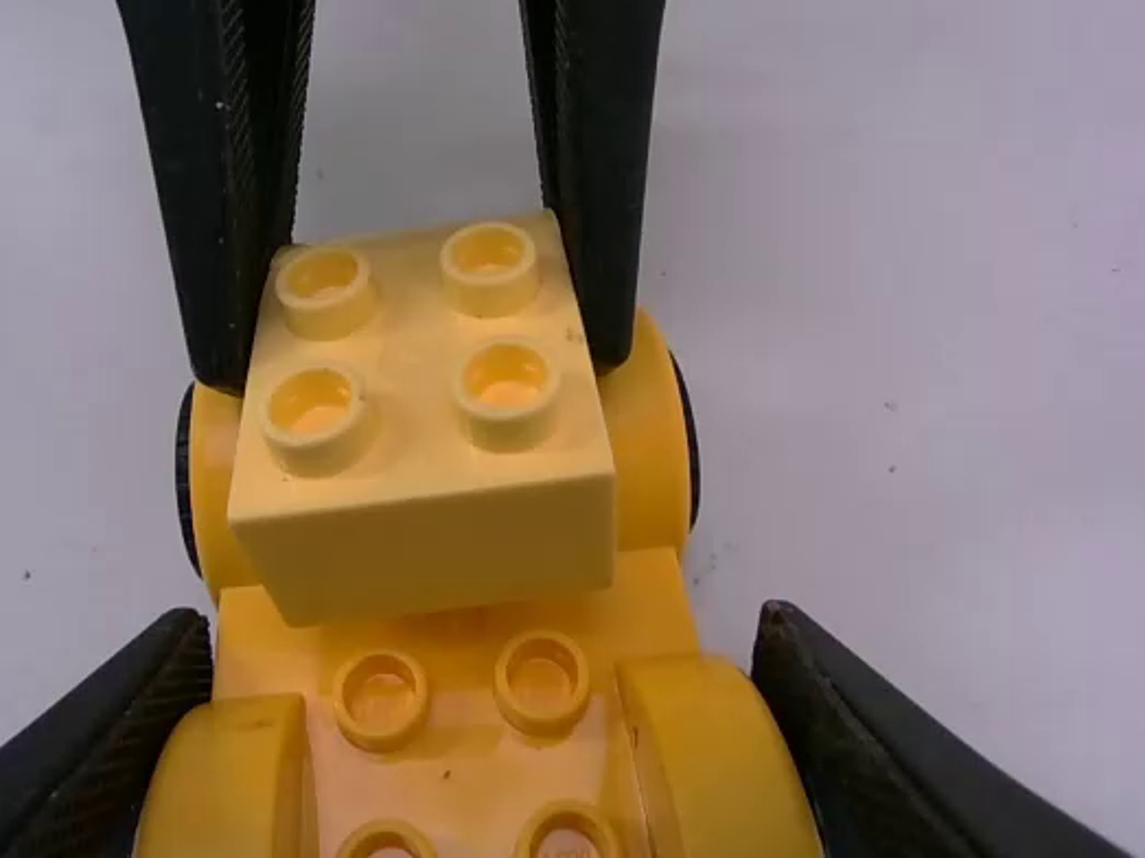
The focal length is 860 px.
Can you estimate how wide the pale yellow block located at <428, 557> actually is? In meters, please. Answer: 0.033 m.
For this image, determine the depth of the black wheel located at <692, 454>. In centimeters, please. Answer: 10.5 cm.
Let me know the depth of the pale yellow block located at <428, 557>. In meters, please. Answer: 0.079 m.
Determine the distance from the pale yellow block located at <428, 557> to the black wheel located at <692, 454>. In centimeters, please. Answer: 4.1 cm.
